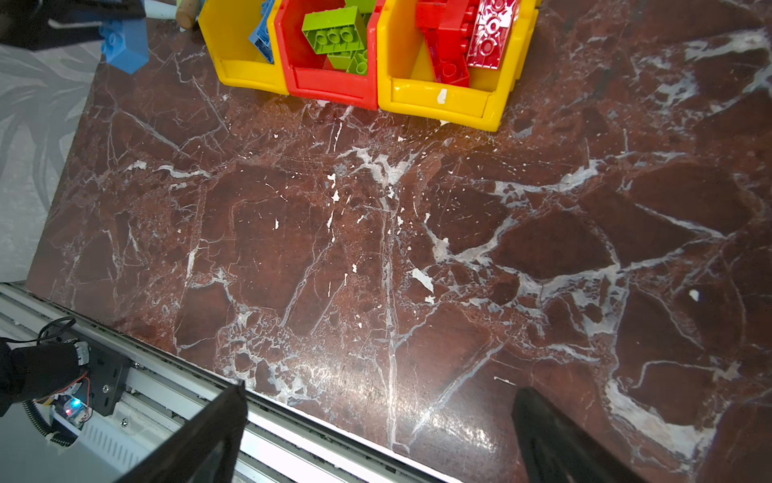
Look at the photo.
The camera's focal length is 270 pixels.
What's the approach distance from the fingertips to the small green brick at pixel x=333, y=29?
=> 29.4 cm
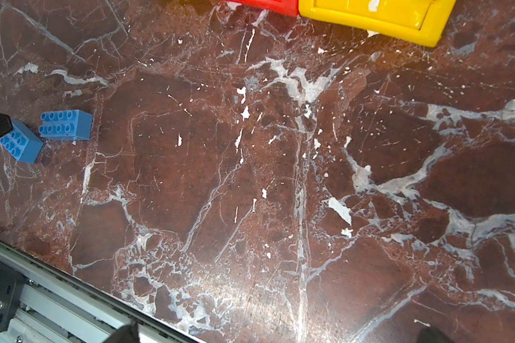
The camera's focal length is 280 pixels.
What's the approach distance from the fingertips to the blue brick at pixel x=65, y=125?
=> 27.8 cm
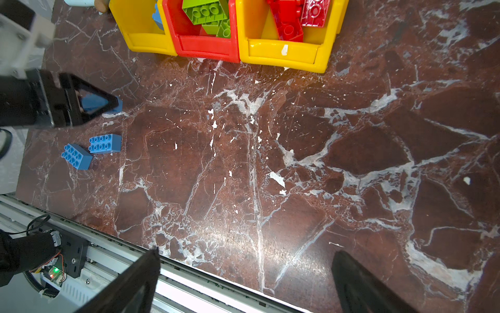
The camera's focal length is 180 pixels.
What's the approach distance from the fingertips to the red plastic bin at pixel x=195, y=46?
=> 26.2 cm
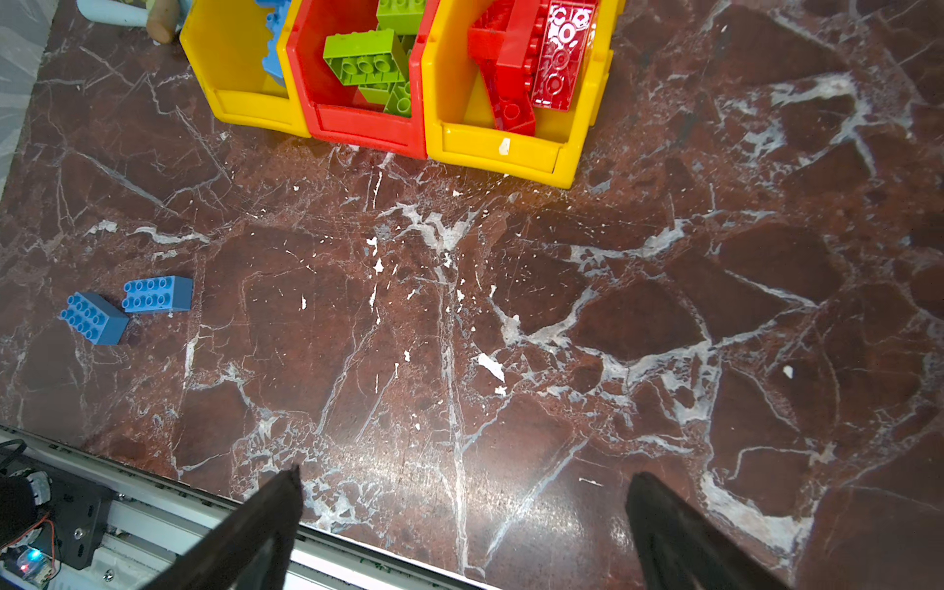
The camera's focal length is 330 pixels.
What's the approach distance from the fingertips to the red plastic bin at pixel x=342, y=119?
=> 26.3 cm
